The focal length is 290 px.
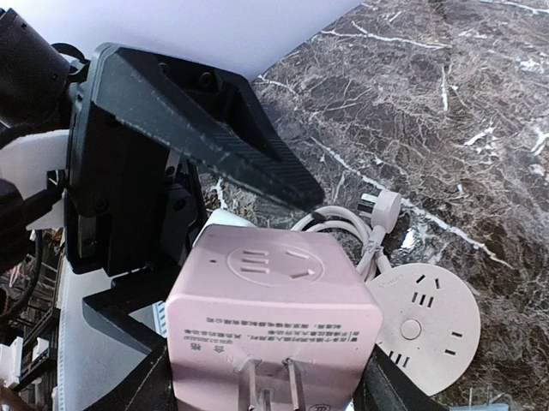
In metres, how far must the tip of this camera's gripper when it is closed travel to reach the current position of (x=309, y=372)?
0.021

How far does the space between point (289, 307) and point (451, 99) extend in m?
0.326

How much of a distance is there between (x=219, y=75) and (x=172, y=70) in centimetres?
2.0

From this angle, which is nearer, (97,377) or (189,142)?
(189,142)

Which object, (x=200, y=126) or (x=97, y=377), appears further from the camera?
(x=97, y=377)

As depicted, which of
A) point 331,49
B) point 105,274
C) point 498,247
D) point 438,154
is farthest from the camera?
point 105,274

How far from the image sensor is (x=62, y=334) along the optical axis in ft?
1.679

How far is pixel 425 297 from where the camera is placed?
0.181 m

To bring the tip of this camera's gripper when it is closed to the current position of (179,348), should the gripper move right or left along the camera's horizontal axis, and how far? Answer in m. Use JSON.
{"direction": "left", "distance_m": 0.025}

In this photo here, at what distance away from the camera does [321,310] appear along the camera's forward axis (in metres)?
0.072

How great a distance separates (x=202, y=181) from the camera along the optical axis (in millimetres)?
467

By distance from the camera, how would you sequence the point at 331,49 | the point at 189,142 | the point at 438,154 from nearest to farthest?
1. the point at 189,142
2. the point at 438,154
3. the point at 331,49

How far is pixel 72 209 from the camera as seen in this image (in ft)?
0.393

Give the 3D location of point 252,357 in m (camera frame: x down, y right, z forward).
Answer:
(0.042, -0.004, 0.074)

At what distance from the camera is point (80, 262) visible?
0.136 metres

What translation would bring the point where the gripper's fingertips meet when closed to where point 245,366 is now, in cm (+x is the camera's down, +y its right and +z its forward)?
(-0.7, -0.6, -1.9)

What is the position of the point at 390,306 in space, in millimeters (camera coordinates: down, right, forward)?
(73, 90, 192)

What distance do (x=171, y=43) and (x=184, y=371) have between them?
1.942ft

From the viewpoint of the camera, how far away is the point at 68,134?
109mm

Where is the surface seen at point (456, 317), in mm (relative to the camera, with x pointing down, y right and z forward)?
(75, 129, 161)

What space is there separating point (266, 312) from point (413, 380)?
0.158 metres

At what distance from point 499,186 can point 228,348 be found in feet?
0.858

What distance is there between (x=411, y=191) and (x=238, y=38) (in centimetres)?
47.8

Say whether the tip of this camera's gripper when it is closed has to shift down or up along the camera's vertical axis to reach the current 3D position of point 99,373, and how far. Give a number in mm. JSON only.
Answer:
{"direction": "down", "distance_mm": 222}

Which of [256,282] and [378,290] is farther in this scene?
[378,290]

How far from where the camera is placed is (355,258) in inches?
10.17

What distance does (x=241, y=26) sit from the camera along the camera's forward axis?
0.523 meters
